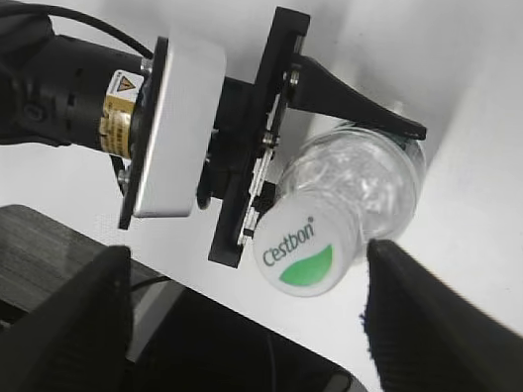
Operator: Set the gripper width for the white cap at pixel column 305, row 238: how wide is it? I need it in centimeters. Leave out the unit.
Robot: 3.1
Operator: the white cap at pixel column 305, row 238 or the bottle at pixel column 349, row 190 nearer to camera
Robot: white cap
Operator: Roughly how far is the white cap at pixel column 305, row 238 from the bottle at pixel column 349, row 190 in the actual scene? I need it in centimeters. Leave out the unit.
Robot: 4.7
